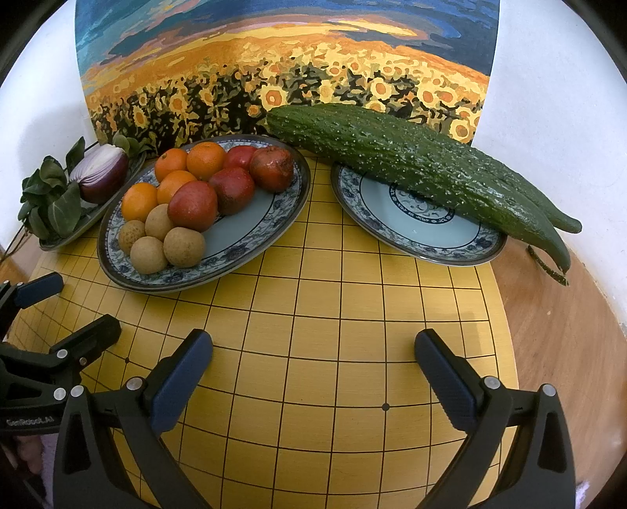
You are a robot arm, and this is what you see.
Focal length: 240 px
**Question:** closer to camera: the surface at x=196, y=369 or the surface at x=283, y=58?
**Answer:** the surface at x=196, y=369

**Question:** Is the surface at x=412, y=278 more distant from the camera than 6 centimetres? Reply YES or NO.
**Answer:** YES

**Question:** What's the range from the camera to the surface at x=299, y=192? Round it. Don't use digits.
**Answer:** fifteen centimetres

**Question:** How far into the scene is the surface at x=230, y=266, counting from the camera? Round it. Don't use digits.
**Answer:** twelve centimetres

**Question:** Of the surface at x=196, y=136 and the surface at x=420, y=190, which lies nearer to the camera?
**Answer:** the surface at x=420, y=190

